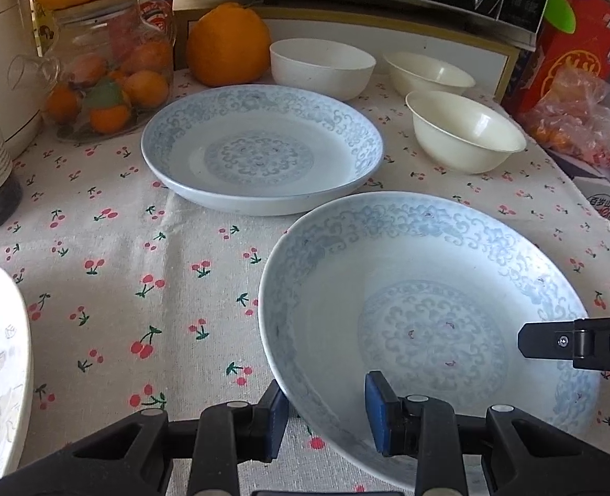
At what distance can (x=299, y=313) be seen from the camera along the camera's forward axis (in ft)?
0.587

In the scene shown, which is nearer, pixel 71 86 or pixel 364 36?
pixel 71 86

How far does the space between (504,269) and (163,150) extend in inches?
9.73

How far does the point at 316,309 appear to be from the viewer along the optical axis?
0.606 ft

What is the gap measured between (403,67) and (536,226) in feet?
0.923

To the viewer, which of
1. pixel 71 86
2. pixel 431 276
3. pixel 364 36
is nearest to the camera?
pixel 431 276

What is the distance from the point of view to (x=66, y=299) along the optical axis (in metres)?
0.187

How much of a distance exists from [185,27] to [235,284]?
0.384m

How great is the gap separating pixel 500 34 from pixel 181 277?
604 millimetres

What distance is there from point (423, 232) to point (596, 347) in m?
0.129

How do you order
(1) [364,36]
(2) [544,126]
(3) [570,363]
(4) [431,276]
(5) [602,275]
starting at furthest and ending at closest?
(2) [544,126]
(1) [364,36]
(5) [602,275]
(4) [431,276]
(3) [570,363]

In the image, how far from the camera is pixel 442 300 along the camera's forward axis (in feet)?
0.660

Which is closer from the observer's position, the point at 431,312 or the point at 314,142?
the point at 431,312

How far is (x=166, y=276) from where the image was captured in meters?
0.204

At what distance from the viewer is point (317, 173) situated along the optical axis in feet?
0.930

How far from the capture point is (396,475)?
10.8 cm

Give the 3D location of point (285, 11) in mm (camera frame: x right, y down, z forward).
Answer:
(-28, -303, 432)

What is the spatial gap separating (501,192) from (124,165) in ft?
1.030

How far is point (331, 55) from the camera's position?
41.3cm

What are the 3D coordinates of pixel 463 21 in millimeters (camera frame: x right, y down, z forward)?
(229, -352, 483)

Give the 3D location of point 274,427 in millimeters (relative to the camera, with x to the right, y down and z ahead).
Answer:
(-9, 51, 102)

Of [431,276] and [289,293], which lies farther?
[431,276]

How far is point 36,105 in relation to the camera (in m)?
0.283
